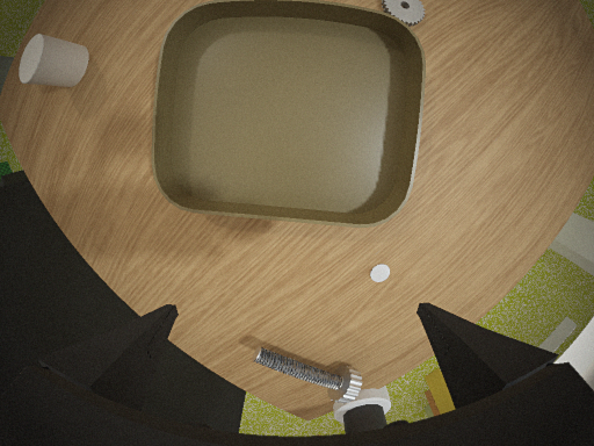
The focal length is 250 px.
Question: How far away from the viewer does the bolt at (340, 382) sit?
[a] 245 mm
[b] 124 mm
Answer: a

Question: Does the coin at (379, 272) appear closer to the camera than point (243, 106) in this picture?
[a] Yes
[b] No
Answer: b

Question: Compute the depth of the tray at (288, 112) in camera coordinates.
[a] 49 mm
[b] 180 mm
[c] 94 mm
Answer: b

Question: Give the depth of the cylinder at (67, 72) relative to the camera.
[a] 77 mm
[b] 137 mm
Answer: b

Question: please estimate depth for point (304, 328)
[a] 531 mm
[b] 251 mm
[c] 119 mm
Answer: b

